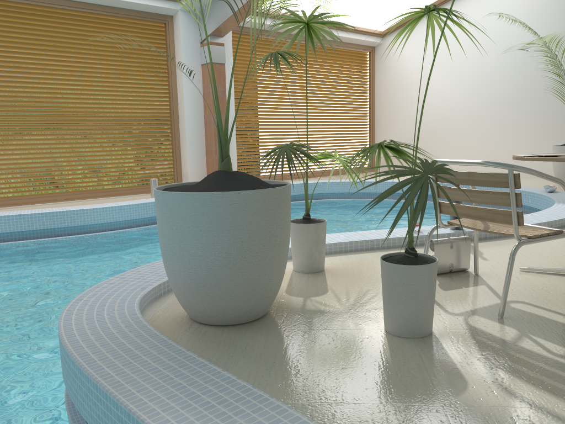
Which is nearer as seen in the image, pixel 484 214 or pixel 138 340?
pixel 138 340

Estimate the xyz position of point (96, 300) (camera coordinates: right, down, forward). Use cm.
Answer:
(-94, 44, 247)

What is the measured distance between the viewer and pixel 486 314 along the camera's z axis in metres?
2.35

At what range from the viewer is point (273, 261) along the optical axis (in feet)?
7.36

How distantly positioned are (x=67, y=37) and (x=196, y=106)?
2.25m

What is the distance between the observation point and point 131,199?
7687 millimetres

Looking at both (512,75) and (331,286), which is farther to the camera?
(512,75)

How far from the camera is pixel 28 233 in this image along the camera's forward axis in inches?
232

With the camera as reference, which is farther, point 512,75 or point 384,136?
point 384,136

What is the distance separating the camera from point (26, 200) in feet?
23.6

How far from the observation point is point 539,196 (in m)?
6.37

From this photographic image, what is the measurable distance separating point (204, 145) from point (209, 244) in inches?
271

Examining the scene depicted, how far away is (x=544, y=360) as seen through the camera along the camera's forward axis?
1.86 meters

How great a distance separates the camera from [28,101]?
24.0 ft

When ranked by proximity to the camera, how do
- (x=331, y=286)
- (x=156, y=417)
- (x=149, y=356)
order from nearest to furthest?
1. (x=156, y=417)
2. (x=149, y=356)
3. (x=331, y=286)

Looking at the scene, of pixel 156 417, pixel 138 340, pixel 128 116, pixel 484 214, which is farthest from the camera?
pixel 128 116

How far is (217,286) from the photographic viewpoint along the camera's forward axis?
7.07 ft

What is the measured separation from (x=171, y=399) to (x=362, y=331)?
982 millimetres

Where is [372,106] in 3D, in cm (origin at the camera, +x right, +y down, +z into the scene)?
(220, -257, 1191)

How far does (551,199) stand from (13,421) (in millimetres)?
5947

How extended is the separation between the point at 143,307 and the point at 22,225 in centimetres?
401

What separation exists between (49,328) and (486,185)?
8.73 feet

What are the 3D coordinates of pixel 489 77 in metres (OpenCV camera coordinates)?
(4.10, -2.67, 9.72)
